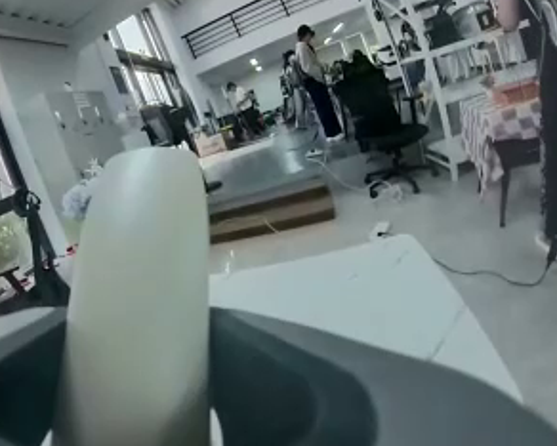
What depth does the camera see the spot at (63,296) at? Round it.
approx. 135 cm

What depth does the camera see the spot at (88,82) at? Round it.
approx. 270 cm

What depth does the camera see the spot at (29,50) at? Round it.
approx. 182 cm

